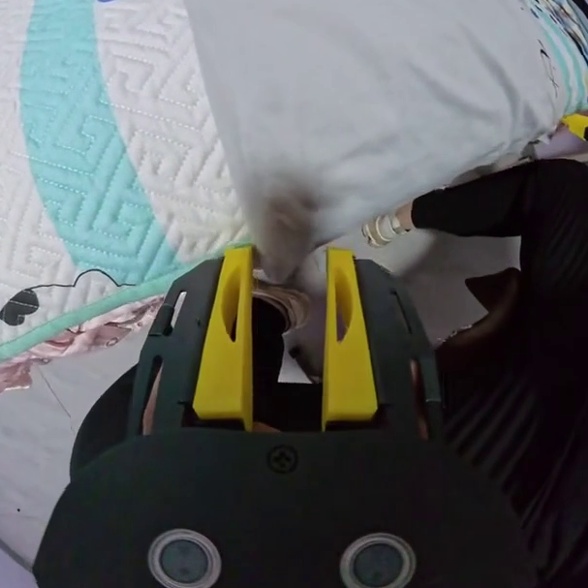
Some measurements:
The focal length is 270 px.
The point at (x=395, y=384) appears at a camera distance of 7.3 cm.
distance from the point at (x=364, y=115) to the point at (x=193, y=377) is roughly 22.9 cm
The estimated distance from the point at (x=395, y=384) to the point at (x=102, y=190) is 22.0 cm.
Looking through the camera, the point at (x=95, y=268) is about 18.9 cm away.
The depth at the point at (x=193, y=377) is 7.4 cm.
Measured from the camera, the closer of the point at (x=364, y=115) and the point at (x=102, y=190) is the point at (x=102, y=190).
The straight-line distance between the point at (x=95, y=268) and the point at (x=373, y=38) is 32.9 cm.
